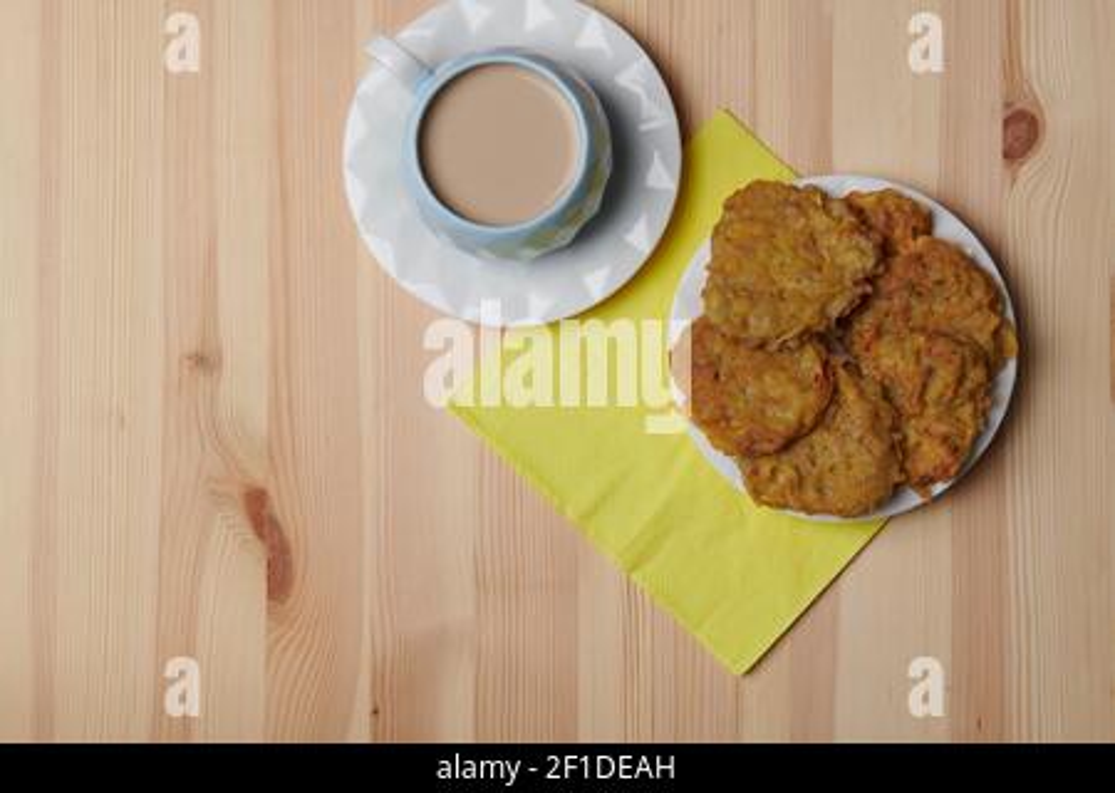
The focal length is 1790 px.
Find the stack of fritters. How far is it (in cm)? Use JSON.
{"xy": [841, 348], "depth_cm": 72.8}
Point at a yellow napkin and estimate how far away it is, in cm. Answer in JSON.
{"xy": [670, 474], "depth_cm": 76.1}
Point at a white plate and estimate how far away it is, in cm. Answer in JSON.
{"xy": [942, 231], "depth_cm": 73.8}
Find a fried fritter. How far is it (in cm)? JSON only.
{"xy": [786, 263], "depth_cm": 71.8}
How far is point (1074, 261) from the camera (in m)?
0.764
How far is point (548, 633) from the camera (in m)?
0.766
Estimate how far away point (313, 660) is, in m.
0.769
